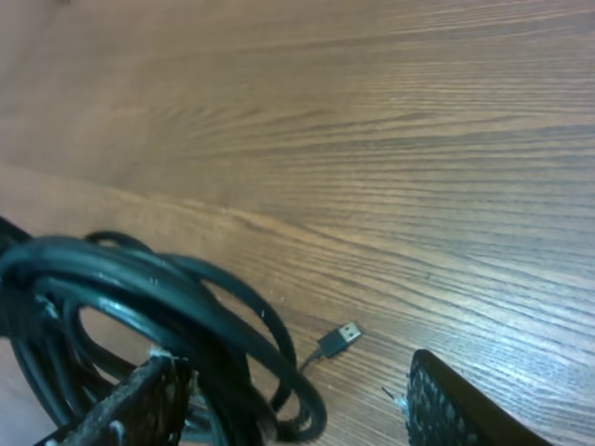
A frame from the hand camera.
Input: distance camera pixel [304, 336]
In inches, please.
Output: 12.3 inches or so.
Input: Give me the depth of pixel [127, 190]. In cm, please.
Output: Its depth is about 48.6 centimetres.
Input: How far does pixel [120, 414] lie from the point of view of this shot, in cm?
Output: Looks like 6.4 centimetres.
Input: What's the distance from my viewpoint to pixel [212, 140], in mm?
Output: 453 millimetres.
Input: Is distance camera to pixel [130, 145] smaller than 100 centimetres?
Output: yes
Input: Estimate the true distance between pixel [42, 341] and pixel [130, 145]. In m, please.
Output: It's about 0.455 metres.
